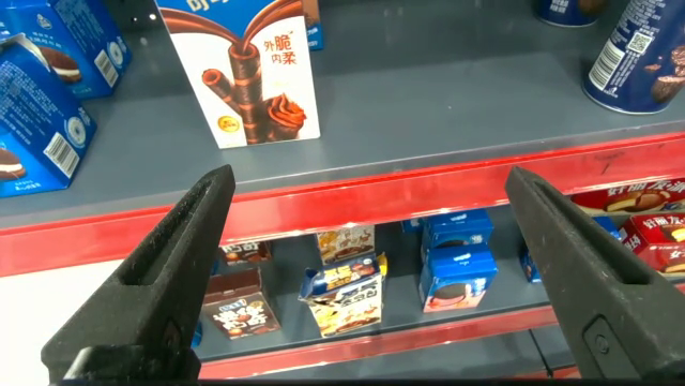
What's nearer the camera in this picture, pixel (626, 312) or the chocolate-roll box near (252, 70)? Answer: Pixel (626, 312).
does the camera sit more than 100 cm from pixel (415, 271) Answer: No.
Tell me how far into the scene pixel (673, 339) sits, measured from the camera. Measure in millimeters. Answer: 65 mm.
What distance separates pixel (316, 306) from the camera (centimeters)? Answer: 46.5 cm.
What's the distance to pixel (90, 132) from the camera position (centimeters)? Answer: 28.6 cm.
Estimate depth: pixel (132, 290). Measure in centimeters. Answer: 7.6 cm.
